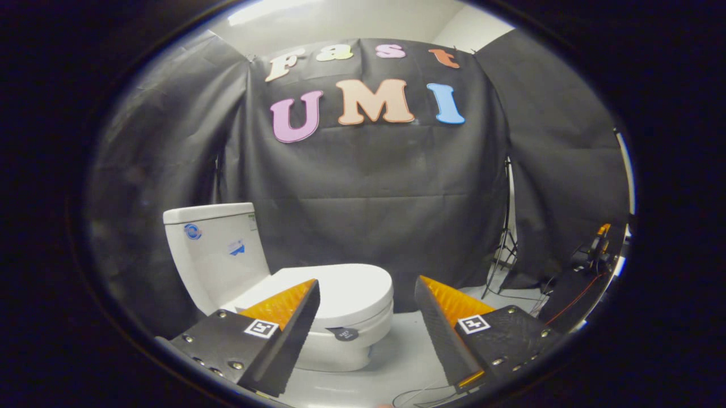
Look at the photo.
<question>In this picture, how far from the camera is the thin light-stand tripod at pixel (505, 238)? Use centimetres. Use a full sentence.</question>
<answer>The thin light-stand tripod at pixel (505, 238) has a depth from the camera of 88.4 cm.</answer>
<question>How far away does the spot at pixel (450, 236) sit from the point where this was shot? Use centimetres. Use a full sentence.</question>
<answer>The range from the camera to the spot at pixel (450, 236) is 83.5 cm.</answer>
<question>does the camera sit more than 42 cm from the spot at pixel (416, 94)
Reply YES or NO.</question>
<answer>YES</answer>
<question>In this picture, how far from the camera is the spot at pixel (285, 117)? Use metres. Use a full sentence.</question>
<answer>The camera sees the spot at pixel (285, 117) at a depth of 0.787 m.</answer>
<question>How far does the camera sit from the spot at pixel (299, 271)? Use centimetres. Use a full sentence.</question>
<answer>Along the camera's viewing axis, the spot at pixel (299, 271) is 54.3 cm out.</answer>
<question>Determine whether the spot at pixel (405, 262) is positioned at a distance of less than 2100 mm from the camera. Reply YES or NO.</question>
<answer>YES</answer>
